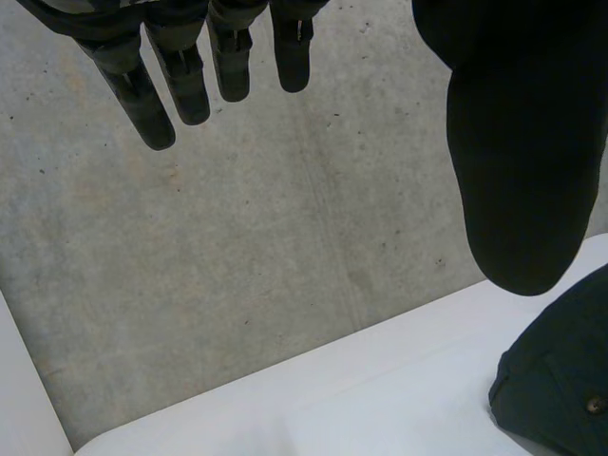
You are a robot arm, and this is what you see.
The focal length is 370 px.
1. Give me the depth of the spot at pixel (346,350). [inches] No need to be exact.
Approximately 28 in
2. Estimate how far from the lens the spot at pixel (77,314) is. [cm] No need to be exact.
Approximately 65 cm
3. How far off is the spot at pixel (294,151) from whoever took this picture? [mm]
Approximately 704 mm
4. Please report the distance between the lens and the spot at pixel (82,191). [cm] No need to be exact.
Approximately 63 cm
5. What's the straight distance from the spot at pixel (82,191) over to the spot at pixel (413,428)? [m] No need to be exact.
Approximately 0.64 m
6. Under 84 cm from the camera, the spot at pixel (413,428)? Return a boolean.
True
